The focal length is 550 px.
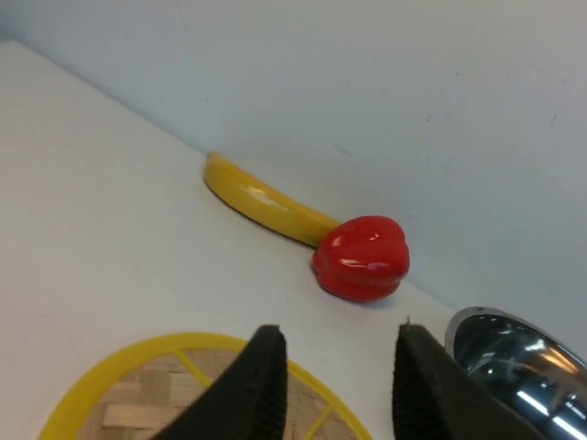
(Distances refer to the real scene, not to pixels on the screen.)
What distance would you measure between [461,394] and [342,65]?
1.546 feet

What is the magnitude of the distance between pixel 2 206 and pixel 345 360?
270 mm

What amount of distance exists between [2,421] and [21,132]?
0.809 ft

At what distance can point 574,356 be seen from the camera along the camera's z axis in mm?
507

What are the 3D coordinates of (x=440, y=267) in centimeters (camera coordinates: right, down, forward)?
(16.2, 5.2, 59.9)

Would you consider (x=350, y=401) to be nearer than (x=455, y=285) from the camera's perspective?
Yes

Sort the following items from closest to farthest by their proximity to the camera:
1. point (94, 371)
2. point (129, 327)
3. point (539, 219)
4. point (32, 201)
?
point (94, 371) < point (129, 327) < point (32, 201) < point (539, 219)

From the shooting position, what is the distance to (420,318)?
0.569m

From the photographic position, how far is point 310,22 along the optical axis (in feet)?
1.673

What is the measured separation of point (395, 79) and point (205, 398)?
47.7 cm

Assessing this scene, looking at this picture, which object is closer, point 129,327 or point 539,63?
point 129,327

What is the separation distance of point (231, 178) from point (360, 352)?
7.75 inches

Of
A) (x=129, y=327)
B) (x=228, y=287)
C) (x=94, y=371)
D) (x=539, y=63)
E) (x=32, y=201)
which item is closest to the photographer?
(x=94, y=371)

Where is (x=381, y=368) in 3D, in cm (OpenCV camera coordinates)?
(7.5, 12.6, 46.5)

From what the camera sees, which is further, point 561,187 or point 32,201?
point 561,187

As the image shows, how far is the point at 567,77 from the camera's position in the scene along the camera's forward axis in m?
0.493

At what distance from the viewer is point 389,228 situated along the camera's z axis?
0.509m

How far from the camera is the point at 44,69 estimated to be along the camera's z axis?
537 mm

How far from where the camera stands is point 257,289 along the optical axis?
453 millimetres

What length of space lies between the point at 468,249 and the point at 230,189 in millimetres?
263

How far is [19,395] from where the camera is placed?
28.6 centimetres

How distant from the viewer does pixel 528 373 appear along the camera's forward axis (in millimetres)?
501

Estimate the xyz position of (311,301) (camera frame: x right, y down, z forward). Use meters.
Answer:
(0.016, 0.072, 0.484)
